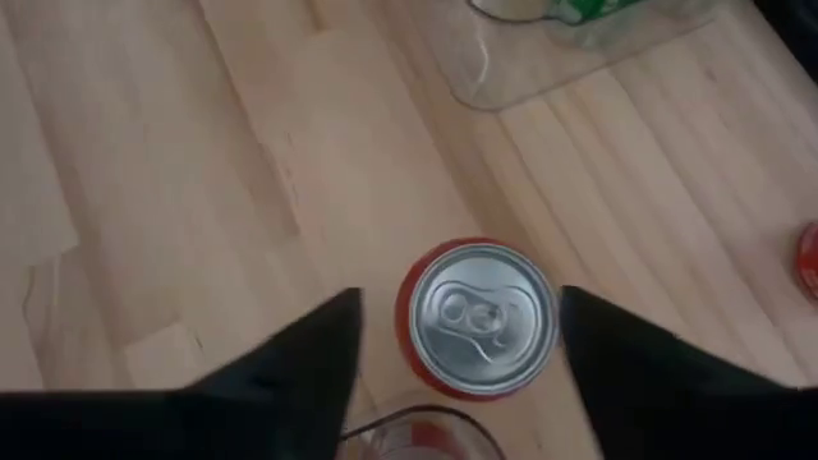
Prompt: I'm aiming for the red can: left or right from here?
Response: right

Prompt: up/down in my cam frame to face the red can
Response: down

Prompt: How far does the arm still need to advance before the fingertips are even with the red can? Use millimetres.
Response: ~33 mm

